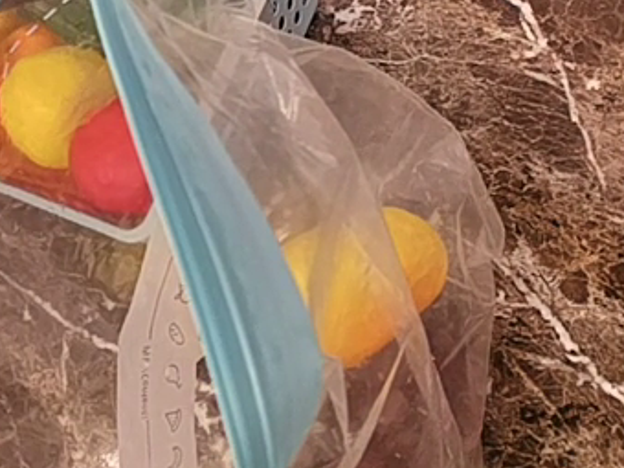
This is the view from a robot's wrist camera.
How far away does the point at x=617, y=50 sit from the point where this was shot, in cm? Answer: It's 33.0 centimetres away.
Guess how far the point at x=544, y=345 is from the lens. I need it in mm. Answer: The point at x=544, y=345 sits about 301 millimetres away.
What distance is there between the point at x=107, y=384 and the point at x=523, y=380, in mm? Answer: roughly 241 millimetres
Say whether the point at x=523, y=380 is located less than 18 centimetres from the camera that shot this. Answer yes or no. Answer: No
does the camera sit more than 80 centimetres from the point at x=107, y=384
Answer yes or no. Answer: No
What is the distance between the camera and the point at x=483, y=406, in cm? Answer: Close to 30.0 centimetres.
